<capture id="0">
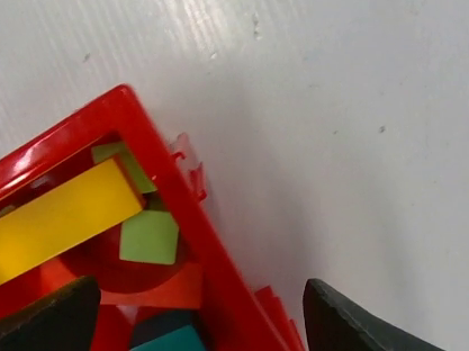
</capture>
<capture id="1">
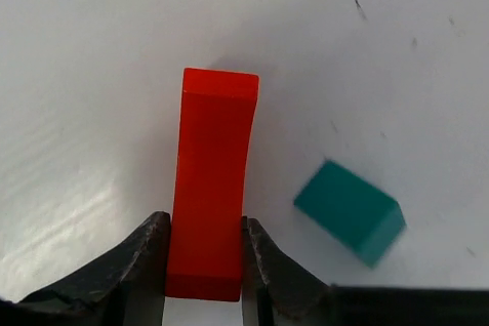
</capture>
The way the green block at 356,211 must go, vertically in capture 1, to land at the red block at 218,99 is up.
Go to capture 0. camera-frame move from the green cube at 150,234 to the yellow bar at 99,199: 0.018 m left, 0.014 m up and 0.018 m back
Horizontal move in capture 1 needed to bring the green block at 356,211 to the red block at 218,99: left.
